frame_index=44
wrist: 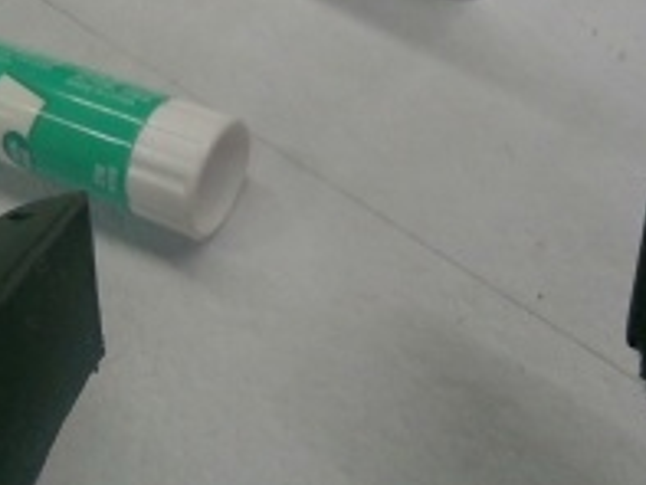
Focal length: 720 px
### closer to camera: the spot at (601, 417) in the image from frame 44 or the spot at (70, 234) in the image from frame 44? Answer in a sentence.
Of the spot at (601, 417) in the image from frame 44 and the spot at (70, 234) in the image from frame 44, the camera is closer to the spot at (70, 234) in the image from frame 44.

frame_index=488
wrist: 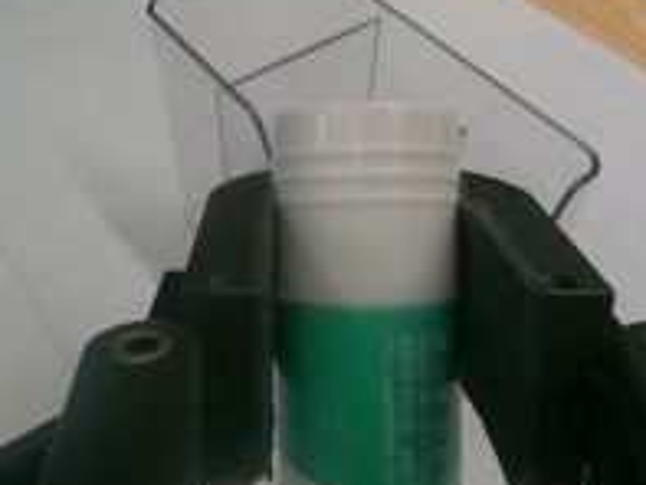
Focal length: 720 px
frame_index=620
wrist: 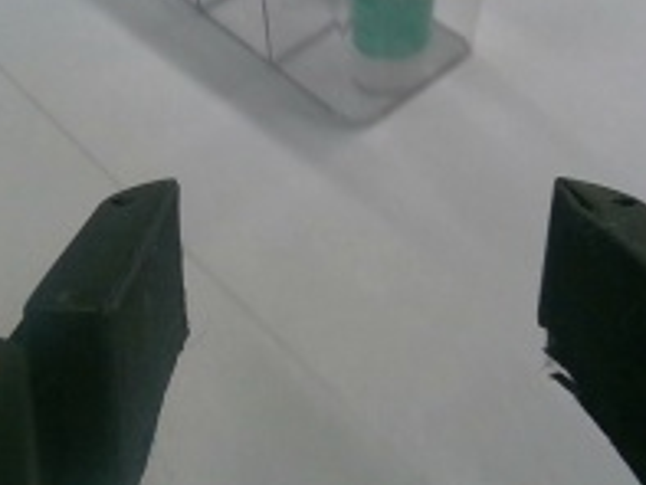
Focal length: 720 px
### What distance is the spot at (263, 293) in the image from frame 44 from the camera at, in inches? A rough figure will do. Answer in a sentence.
The distance between the lens and the spot at (263, 293) in the image from frame 44 is 6 in.

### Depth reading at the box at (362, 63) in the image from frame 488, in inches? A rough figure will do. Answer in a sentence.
The estimated depth of the box at (362, 63) in the image from frame 488 from the camera is 10 in.

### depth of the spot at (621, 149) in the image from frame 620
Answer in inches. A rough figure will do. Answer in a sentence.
From where the picture was taken, the spot at (621, 149) in the image from frame 620 is about 9 in away.

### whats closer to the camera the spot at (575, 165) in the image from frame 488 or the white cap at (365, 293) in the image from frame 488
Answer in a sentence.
Between the spot at (575, 165) in the image from frame 488 and the white cap at (365, 293) in the image from frame 488, the one more in the foreground is the white cap at (365, 293) in the image from frame 488.

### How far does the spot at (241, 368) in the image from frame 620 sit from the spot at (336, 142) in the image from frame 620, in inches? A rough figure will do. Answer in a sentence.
The Euclidean distance from the spot at (336, 142) in the image from frame 620 to the spot at (241, 368) in the image from frame 620 measures 3 in.

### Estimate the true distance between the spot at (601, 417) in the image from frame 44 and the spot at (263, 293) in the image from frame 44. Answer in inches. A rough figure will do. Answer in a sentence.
The spot at (263, 293) in the image from frame 44 lies at a distance from the spot at (601, 417) in the image from frame 44 of about 3 in.

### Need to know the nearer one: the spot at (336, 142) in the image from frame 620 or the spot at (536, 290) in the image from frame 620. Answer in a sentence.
In the depth comparison of the spot at (336, 142) in the image from frame 620 and the spot at (536, 290) in the image from frame 620, the closer one is the spot at (536, 290) in the image from frame 620.

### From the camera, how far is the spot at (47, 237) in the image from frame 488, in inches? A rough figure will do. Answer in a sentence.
Along the camera's viewing axis, the spot at (47, 237) in the image from frame 488 is 11 in out.

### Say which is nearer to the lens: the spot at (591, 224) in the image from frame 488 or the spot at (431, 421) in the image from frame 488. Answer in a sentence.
From the camera's viewpoint, the closer of the spot at (591, 224) in the image from frame 488 and the spot at (431, 421) in the image from frame 488 is the spot at (431, 421) in the image from frame 488.

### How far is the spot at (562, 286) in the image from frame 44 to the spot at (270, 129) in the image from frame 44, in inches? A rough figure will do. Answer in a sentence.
From the spot at (562, 286) in the image from frame 44 to the spot at (270, 129) in the image from frame 44 it is 3 in.

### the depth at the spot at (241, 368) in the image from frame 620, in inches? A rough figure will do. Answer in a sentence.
The distance from the camera to the spot at (241, 368) in the image from frame 620 is 7 in.

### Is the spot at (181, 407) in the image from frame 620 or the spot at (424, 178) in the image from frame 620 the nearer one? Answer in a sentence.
Between the spot at (181, 407) in the image from frame 620 and the spot at (424, 178) in the image from frame 620, the lens is nearest to the spot at (181, 407) in the image from frame 620.

